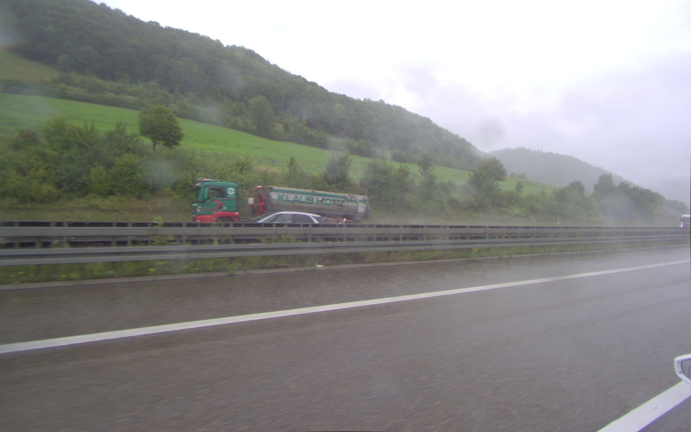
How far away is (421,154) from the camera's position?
179 ft

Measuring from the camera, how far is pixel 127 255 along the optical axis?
8.02 meters

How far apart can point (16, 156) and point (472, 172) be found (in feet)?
172

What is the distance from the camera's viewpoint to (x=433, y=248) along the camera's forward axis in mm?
13205

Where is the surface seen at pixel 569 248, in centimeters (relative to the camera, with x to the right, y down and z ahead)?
(1103, 145, 1766)

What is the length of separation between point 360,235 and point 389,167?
29853 millimetres

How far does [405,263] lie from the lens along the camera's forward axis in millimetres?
12273

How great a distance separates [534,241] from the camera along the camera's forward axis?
16482 millimetres

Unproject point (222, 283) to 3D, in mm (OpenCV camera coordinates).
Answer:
(-3182, 1583, 8993)

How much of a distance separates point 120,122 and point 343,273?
101 feet

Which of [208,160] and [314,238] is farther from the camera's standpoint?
[208,160]

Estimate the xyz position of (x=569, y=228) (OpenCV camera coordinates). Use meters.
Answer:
(11.30, 0.46, 18.08)

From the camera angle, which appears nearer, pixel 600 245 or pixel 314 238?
pixel 314 238

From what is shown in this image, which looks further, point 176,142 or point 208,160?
point 176,142

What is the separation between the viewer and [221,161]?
113ft

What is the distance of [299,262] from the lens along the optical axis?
33.5ft

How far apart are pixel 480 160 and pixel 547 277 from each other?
56.5 m

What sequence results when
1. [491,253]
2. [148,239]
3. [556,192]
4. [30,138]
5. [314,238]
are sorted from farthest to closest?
[556,192]
[30,138]
[491,253]
[314,238]
[148,239]

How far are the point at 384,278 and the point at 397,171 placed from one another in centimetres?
3532

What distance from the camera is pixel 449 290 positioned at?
7.44m

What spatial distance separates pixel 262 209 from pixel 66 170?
1721 centimetres

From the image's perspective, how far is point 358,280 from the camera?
446 inches

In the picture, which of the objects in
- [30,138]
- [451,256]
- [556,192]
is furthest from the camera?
[556,192]
